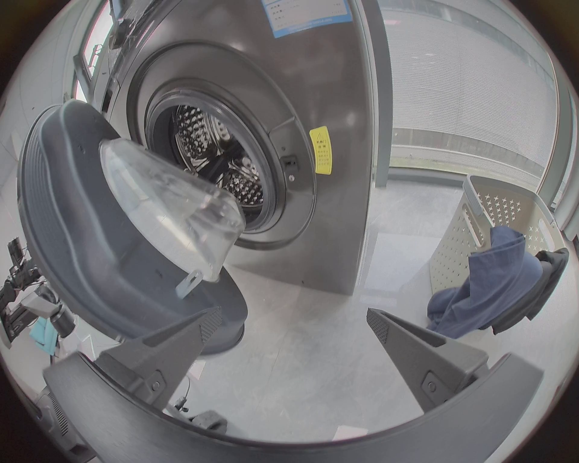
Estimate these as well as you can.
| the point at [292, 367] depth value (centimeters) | 39 |
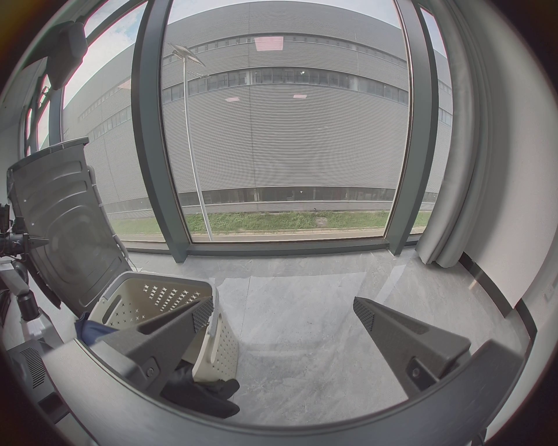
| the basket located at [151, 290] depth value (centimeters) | 38 |
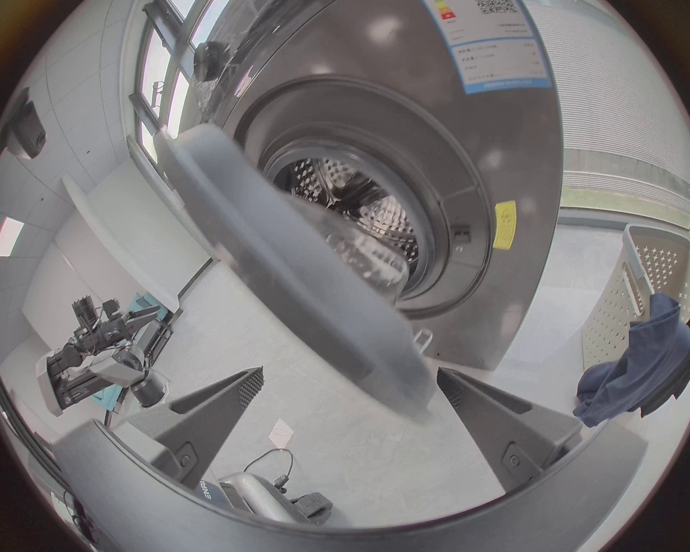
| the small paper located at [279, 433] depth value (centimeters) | 54 |
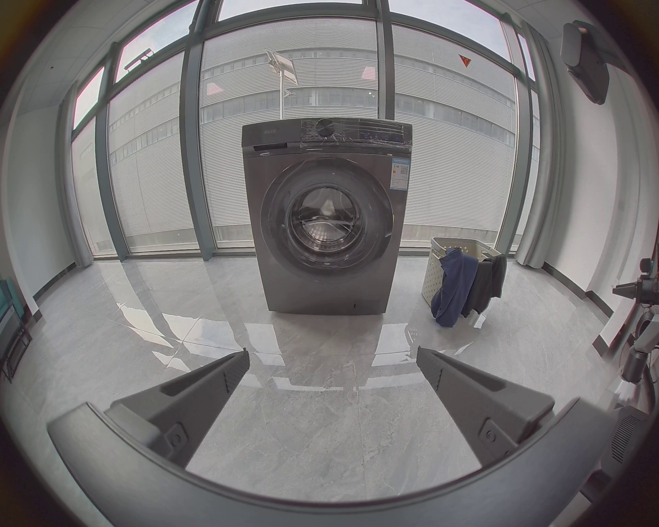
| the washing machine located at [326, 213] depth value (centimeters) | 63 |
